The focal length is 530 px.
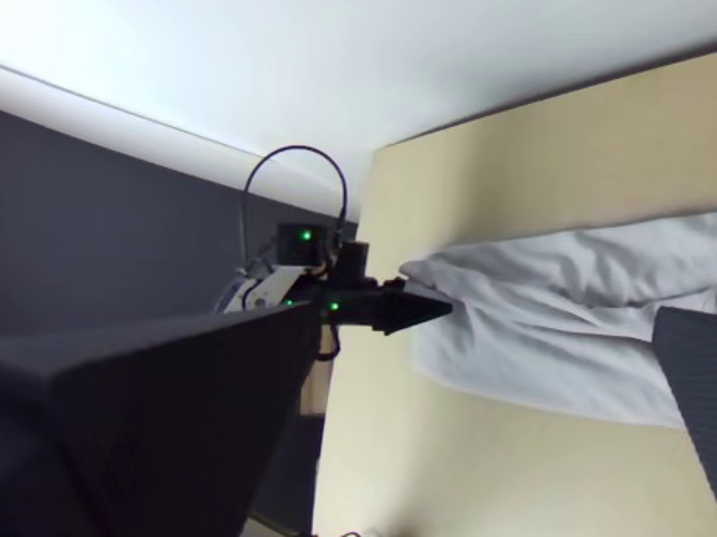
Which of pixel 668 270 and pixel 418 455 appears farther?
pixel 418 455

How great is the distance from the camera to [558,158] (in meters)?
0.54

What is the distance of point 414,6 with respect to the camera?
0.48m

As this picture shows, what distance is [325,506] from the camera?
0.90 meters

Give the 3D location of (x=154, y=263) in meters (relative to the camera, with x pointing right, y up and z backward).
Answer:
(-0.704, -0.005, -1.733)

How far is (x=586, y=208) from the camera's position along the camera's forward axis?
0.49 metres

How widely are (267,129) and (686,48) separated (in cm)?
77.4

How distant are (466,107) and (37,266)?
156.2 centimetres

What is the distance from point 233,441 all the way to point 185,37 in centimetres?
71.7

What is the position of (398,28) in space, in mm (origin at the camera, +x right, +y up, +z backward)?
(36, 257, -532)

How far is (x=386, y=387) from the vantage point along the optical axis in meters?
0.78

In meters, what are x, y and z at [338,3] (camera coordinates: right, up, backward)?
(-0.031, 0.271, -0.507)

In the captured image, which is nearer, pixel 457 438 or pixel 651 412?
pixel 651 412

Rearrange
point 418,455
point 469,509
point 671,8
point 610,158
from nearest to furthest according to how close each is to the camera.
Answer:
point 671,8 < point 610,158 < point 469,509 < point 418,455

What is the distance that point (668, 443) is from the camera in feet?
1.19

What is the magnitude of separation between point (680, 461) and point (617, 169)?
282 mm

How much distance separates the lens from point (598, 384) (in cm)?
44.1

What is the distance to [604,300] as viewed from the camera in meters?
0.45

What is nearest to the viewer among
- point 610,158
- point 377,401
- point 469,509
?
point 610,158

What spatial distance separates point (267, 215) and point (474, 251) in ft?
4.28

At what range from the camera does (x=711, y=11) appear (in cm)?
35.2

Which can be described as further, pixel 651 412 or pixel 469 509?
pixel 469 509

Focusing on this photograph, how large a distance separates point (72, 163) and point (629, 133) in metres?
1.73
